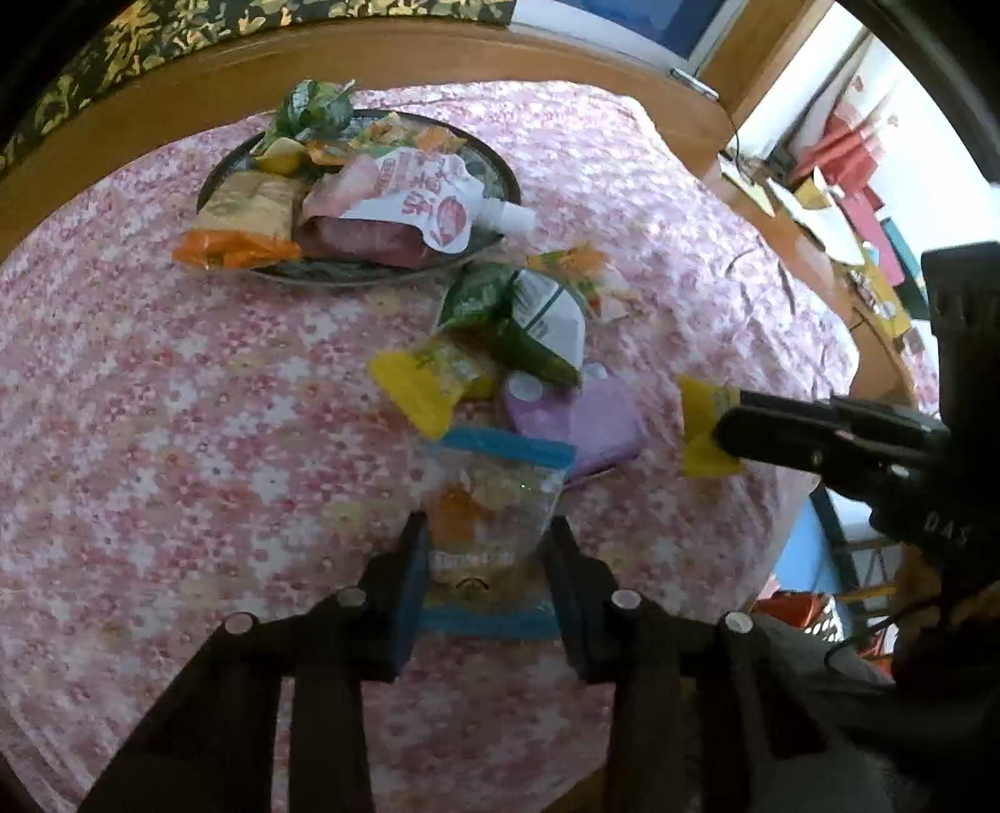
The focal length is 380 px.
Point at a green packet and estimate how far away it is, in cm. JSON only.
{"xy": [525, 317], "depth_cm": 12.9}
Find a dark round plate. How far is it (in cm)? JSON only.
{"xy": [480, 159], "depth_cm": 19.7}
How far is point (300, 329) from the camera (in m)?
0.133
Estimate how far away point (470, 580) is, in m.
0.110
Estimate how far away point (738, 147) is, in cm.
53.4
